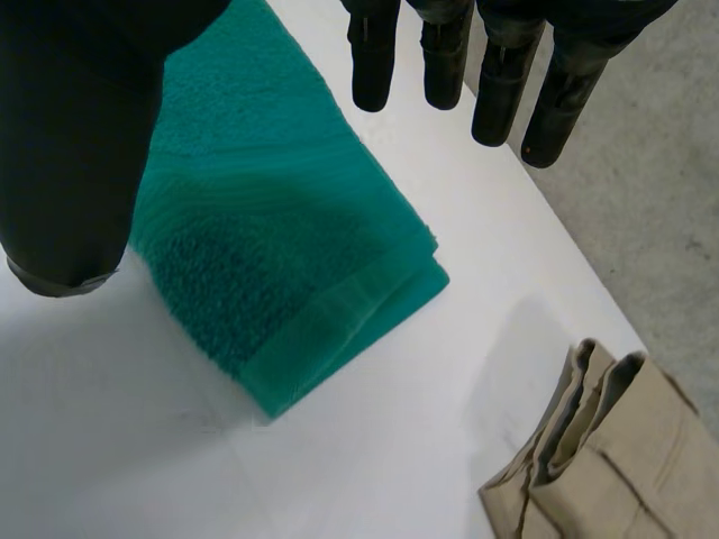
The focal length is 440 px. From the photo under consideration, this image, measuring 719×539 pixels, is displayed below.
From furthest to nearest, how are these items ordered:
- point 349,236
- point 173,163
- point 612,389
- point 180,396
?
point 612,389 → point 349,236 → point 173,163 → point 180,396

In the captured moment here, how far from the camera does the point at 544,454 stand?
261 mm

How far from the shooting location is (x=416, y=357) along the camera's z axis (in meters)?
0.252

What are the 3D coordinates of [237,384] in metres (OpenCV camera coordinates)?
(-0.047, 0.047, 0.175)

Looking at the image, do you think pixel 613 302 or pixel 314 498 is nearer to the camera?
pixel 314 498

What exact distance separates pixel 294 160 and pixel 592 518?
0.242 meters

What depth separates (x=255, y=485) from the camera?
0.160m

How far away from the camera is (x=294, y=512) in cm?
16.4

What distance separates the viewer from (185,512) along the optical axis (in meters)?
0.142

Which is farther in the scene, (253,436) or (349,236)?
(349,236)

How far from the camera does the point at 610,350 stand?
1.519 feet

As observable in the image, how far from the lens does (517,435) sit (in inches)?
10.86

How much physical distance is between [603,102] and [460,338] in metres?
0.413

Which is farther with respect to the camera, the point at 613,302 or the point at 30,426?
the point at 613,302

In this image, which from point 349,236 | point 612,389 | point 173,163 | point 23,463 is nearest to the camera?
point 23,463

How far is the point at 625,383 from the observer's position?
0.315 metres

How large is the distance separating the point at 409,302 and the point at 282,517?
0.459 feet

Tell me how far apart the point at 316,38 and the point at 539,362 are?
32.1cm

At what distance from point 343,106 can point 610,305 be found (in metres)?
0.425

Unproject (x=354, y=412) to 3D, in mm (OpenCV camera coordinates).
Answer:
(-1, 68, 205)

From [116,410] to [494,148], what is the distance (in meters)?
0.516

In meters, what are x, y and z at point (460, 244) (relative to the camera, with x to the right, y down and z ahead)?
(0.083, -0.017, 0.355)

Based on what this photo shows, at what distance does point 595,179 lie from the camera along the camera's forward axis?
55.2 centimetres
